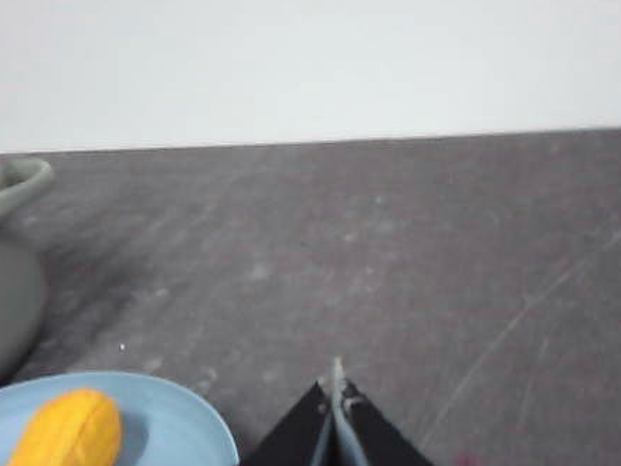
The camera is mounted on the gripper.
1. quick check: the spot at pixel (491,248) or the plate located at (176,424) closer to cam? Reply in plain English.
Measured from the camera, the closer of the spot at pixel (491,248) and the plate located at (176,424) is the plate located at (176,424).
2. Where in the image can you see the corn?
(53,461)
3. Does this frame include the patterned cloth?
no
4. Camera-to-spot at pixel (63,363) range, in centimetres? A rough figure will do. Reply in plain English.
The camera sees the spot at pixel (63,363) at a depth of 41 centimeters.
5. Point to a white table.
I don't see the white table anywhere in the frame.
